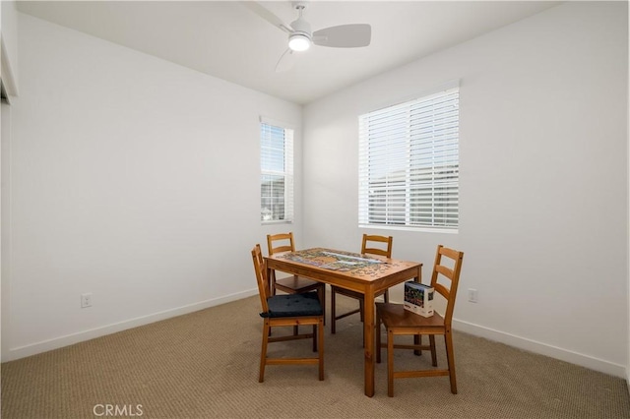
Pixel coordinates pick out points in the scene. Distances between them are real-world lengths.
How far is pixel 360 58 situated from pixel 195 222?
2506 millimetres

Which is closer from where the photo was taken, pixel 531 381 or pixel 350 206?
pixel 531 381

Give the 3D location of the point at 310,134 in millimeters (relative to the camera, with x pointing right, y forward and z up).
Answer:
(-66, 4250, 1117)

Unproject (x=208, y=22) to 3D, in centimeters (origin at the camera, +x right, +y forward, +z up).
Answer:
(-88, 235, 154)

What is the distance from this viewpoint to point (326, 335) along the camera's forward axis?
8.48ft

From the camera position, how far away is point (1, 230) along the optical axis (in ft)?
6.97

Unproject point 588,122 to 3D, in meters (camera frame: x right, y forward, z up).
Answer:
(1.96, 2.06, 0.63)

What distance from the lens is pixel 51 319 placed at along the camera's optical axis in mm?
2354

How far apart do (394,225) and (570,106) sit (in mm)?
1806

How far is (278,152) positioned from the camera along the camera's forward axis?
4.14 meters

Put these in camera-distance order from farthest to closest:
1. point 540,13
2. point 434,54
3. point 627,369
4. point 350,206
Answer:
point 350,206, point 434,54, point 540,13, point 627,369

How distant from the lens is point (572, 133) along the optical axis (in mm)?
2117

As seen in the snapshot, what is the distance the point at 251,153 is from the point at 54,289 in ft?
7.75

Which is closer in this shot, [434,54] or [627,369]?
[627,369]

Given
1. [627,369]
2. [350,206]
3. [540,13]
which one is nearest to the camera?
[627,369]

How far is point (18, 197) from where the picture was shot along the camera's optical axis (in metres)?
2.21

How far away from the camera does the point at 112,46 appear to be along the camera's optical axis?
8.65 feet

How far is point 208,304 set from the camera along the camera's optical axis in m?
3.31

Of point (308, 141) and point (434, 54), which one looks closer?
point (434, 54)

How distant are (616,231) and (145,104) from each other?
4035 millimetres

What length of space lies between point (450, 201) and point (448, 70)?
4.16 ft

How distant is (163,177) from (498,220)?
10.6 feet

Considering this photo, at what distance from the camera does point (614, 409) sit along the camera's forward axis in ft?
5.37
